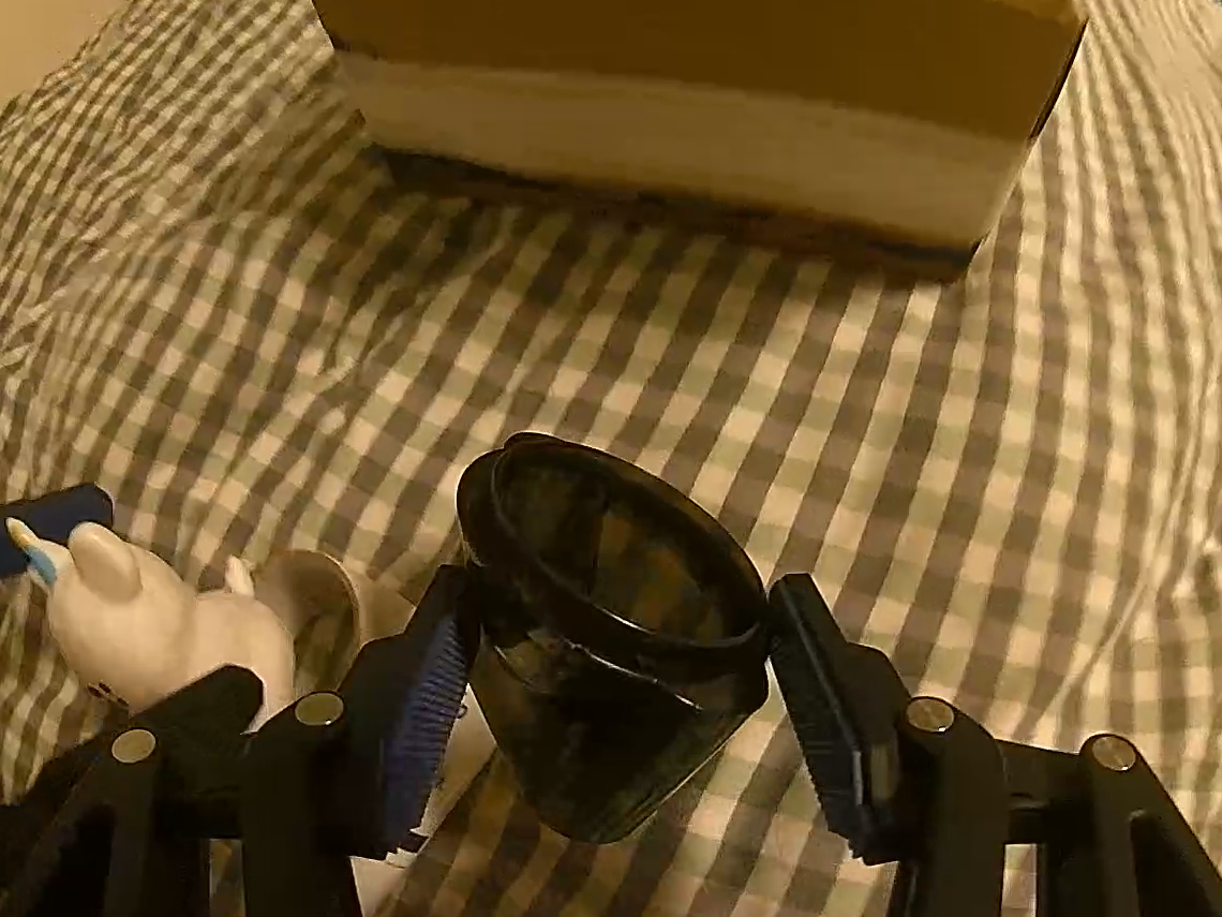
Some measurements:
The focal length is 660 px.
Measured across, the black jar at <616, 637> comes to 5 cm.
